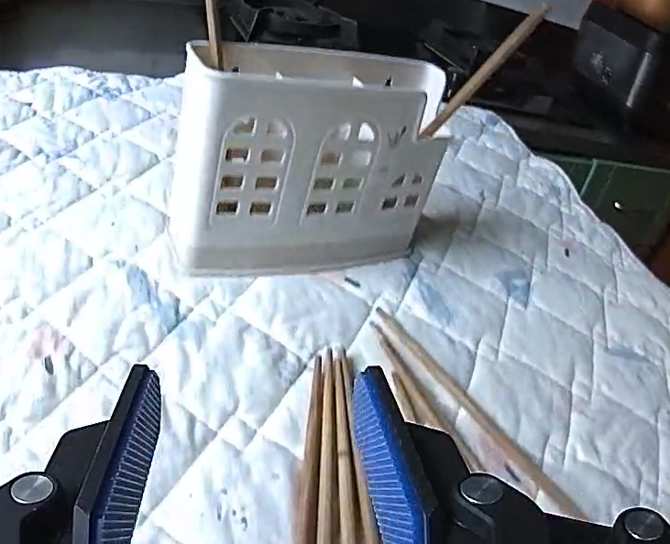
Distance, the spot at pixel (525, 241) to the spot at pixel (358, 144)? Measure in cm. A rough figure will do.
25 cm.
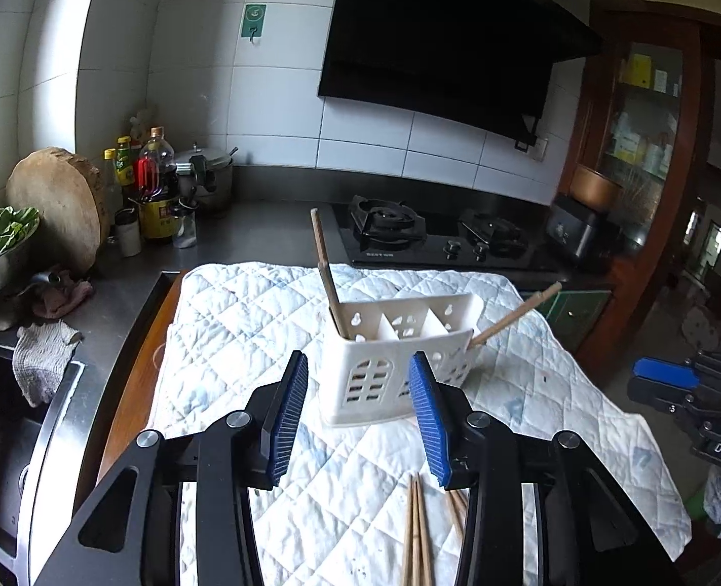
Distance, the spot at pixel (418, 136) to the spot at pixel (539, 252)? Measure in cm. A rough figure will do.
63 cm.
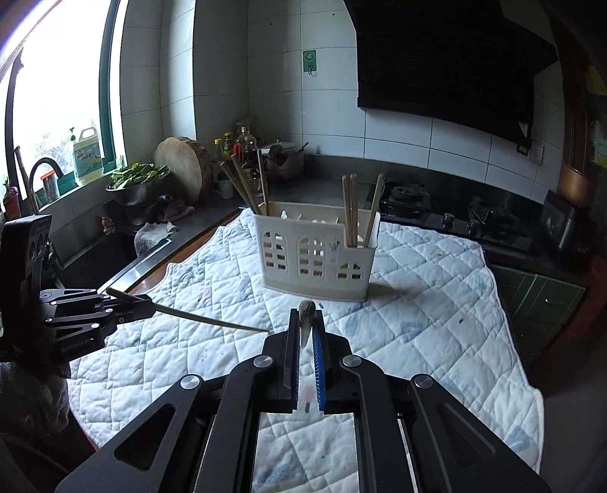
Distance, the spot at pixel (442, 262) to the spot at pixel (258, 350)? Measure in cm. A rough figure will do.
44 cm.
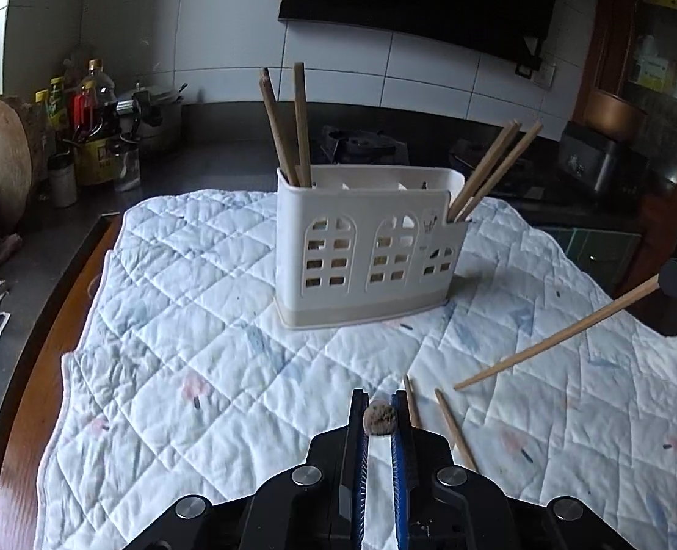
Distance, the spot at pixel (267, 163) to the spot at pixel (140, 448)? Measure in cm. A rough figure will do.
77 cm.
